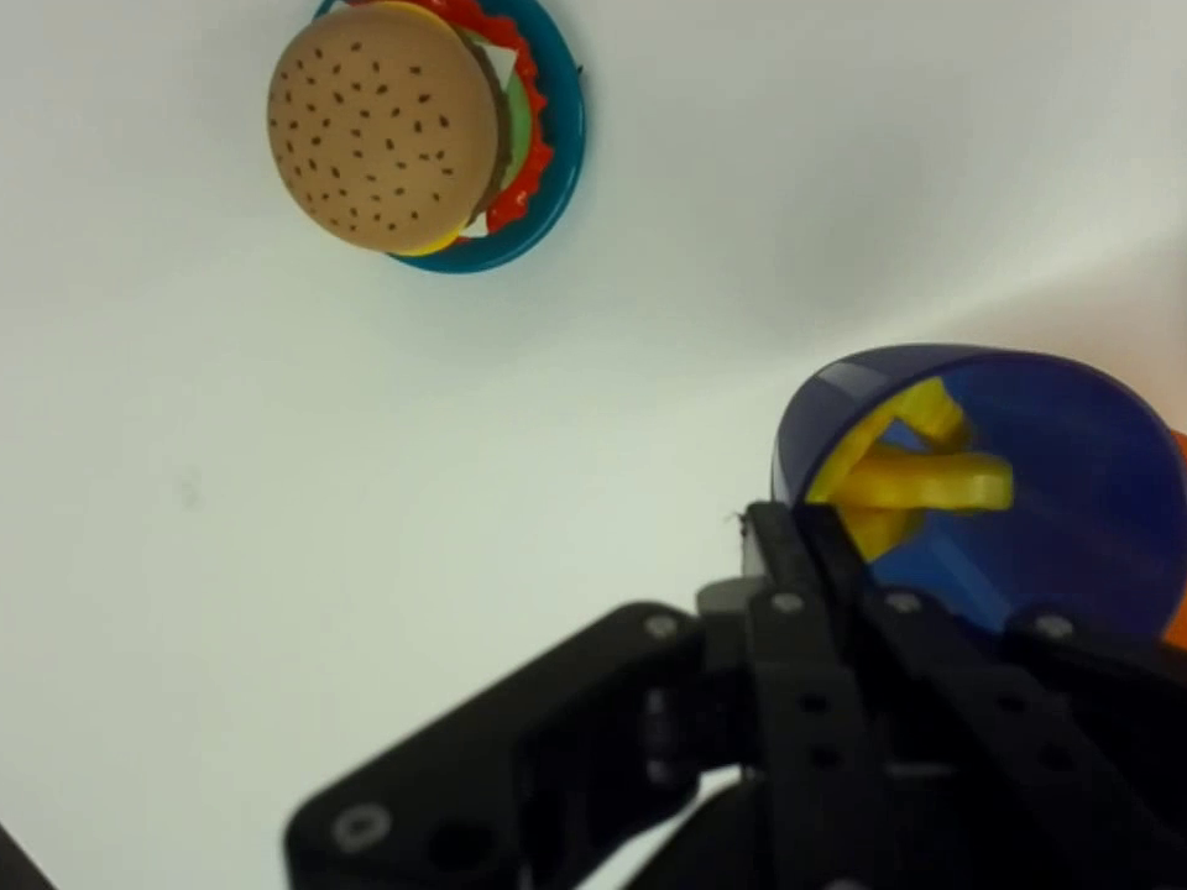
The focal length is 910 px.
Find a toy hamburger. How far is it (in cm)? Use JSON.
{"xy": [404, 106], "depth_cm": 23.8}
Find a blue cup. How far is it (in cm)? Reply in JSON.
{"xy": [1087, 551], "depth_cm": 19.4}
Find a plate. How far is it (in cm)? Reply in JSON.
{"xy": [476, 255], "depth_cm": 30.7}
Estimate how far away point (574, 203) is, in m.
0.306
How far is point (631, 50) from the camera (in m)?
0.283
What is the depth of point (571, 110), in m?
0.282
